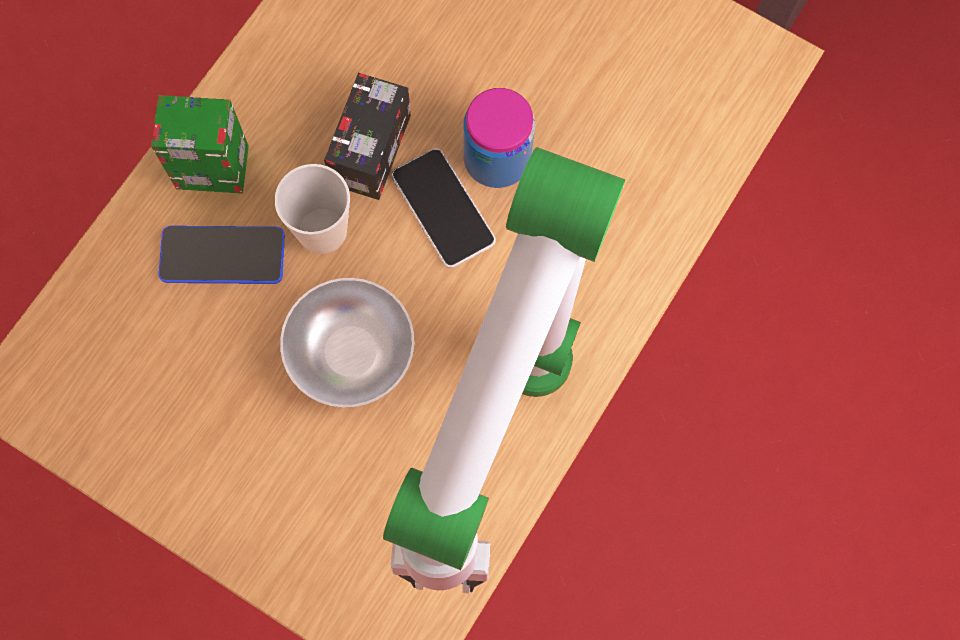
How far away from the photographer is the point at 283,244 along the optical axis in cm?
156.6

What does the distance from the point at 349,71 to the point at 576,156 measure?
1.036ft

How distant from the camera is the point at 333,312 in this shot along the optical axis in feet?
5.047

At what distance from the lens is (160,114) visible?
4.832 feet

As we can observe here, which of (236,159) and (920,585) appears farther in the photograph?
(920,585)

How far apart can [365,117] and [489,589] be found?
1.913 feet

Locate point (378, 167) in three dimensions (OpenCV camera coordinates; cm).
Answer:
(-12.2, -18.4, 151.9)

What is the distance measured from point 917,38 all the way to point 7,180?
1.922m

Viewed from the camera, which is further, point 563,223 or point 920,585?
point 920,585

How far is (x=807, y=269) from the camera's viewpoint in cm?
253.6

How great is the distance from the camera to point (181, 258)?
1558mm

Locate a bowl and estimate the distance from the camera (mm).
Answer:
[347, 342], 1535 mm

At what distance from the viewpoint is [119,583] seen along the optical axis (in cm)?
234.9

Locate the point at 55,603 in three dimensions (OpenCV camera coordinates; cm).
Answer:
(-78.7, 52.6, 233.8)

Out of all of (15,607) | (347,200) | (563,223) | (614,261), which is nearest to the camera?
(563,223)

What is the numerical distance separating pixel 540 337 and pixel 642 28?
0.806 metres

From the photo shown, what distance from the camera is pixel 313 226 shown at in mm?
1576

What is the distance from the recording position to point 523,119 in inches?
58.74
